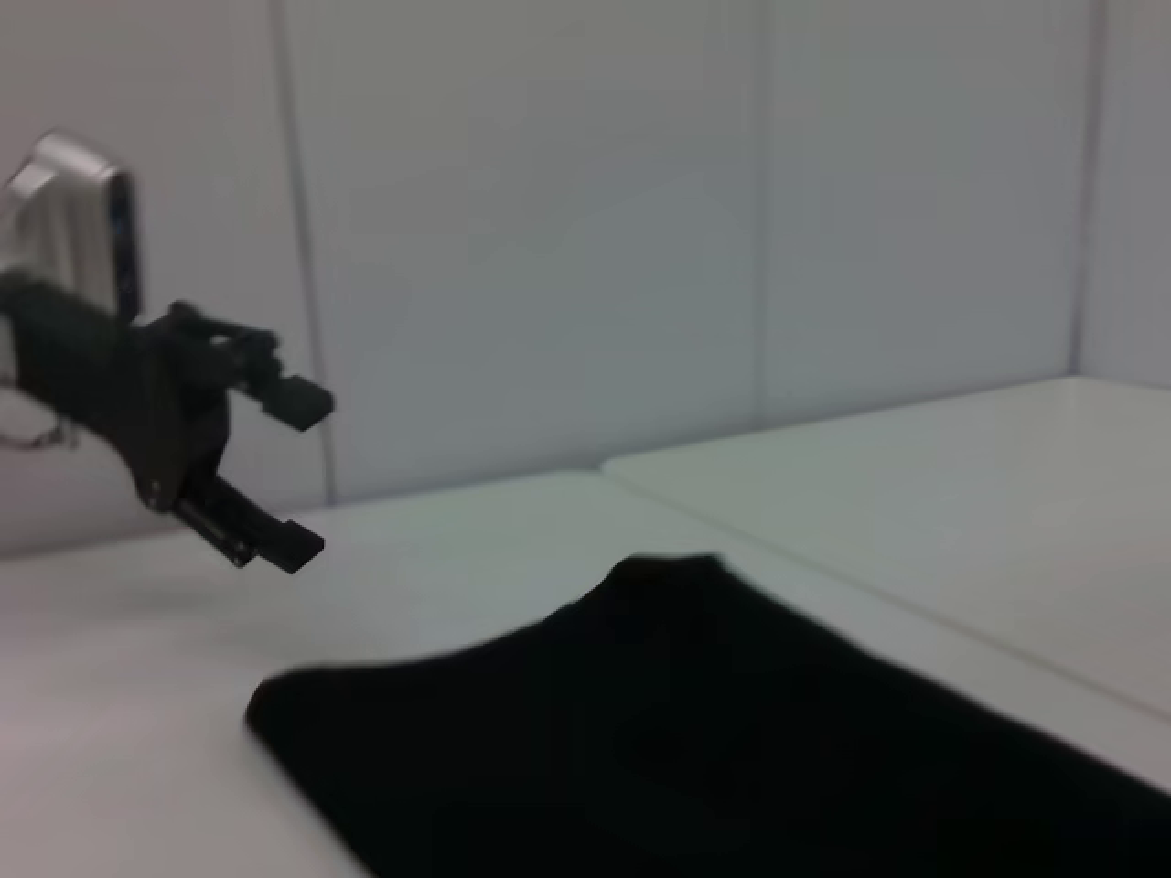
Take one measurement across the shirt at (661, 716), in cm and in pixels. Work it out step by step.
Actual size ~ 31.7 cm
Endpoints: (247, 716), (1003, 716)
Apparent size = 1003 - 247 = 756 px
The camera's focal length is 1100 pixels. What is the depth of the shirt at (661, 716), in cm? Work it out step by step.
Distance from the camera = focal length * actual size / apparent size = 1100 * 31.7 / 756 = 46.1 cm
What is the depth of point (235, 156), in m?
0.709
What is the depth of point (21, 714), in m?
0.490
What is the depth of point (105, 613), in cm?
60.2
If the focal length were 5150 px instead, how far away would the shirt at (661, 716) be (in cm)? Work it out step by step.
Distance from the camera = focal length * actual size / apparent size = 5150 * 31.7 / 756 = 215.9 cm
